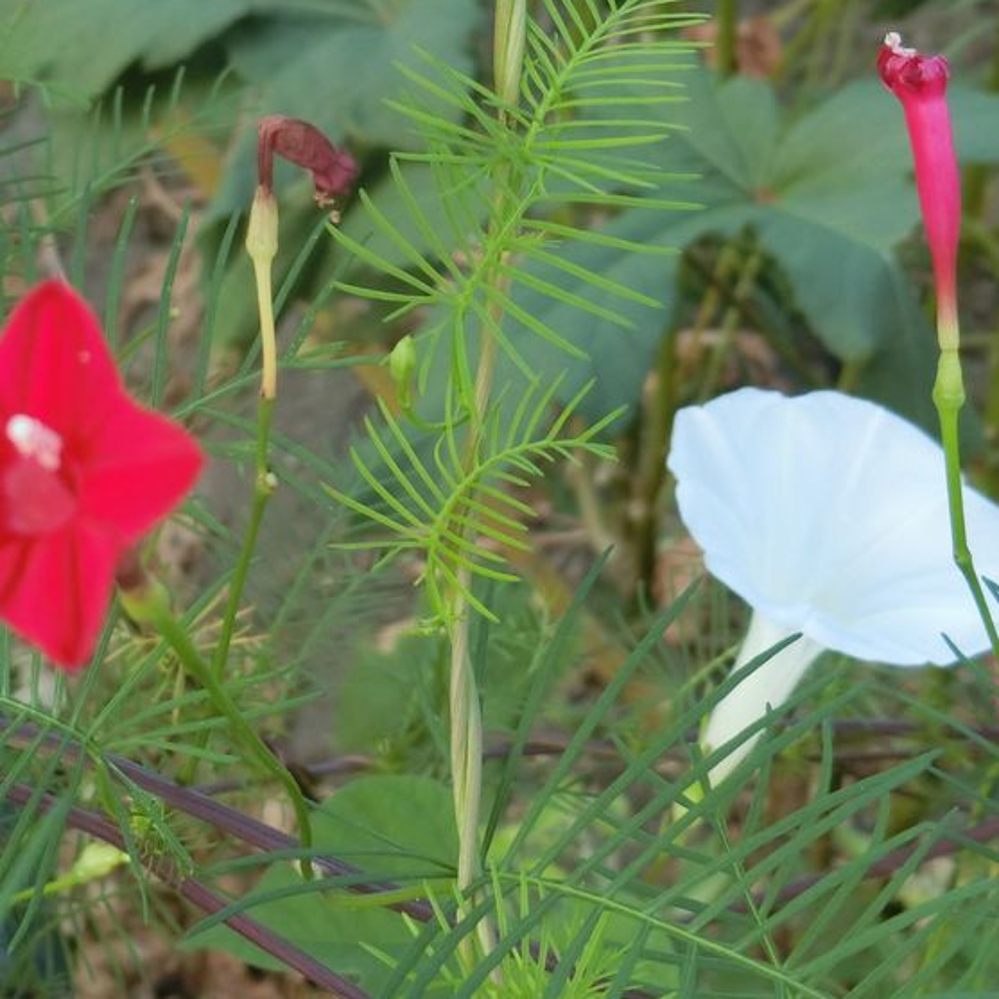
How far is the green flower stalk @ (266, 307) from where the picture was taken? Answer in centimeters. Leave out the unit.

25.7

